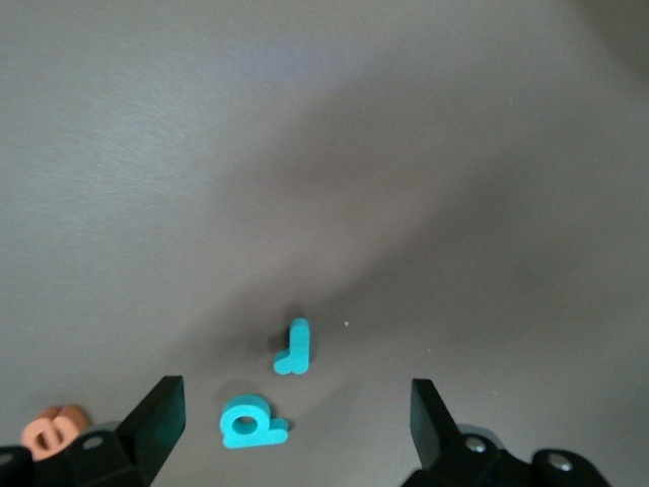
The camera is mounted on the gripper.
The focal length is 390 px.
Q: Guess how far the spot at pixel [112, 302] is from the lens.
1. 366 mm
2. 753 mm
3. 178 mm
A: 3. 178 mm
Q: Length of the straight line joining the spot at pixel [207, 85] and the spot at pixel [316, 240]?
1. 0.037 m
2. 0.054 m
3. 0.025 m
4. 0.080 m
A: 4. 0.080 m
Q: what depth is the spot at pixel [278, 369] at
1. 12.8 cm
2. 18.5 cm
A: 2. 18.5 cm
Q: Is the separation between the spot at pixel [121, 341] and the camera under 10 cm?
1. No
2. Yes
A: 1. No
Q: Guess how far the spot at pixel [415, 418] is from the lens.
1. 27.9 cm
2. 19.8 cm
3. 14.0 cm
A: 3. 14.0 cm
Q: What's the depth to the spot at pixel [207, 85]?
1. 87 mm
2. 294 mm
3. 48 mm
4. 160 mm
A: 4. 160 mm
